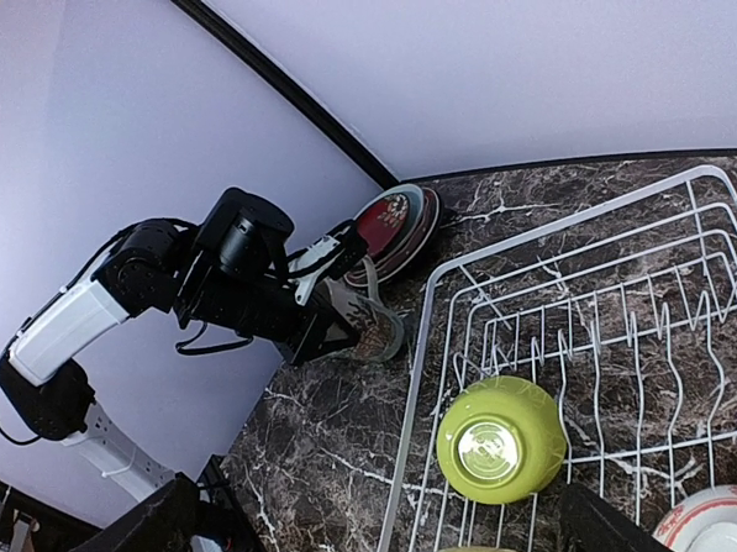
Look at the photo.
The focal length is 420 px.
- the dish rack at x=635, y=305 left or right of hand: Right.
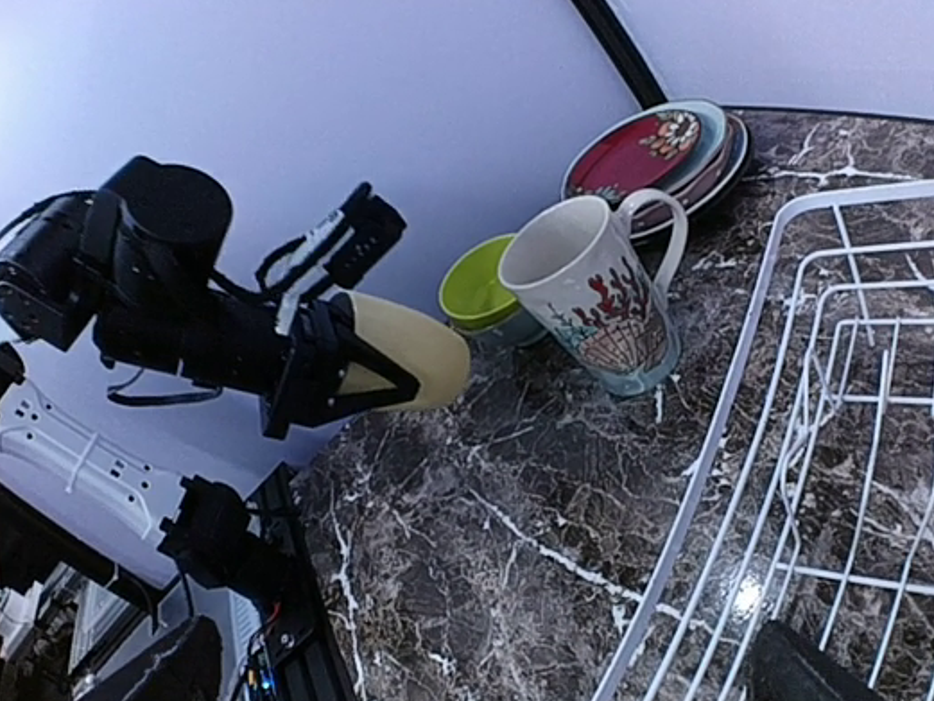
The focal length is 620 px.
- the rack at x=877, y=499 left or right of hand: Right.
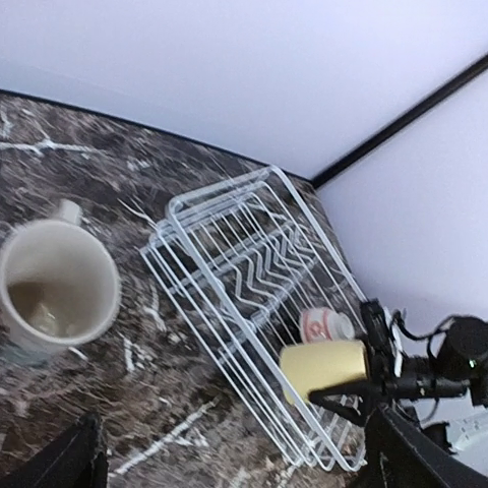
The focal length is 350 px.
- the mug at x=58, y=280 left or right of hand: Left.
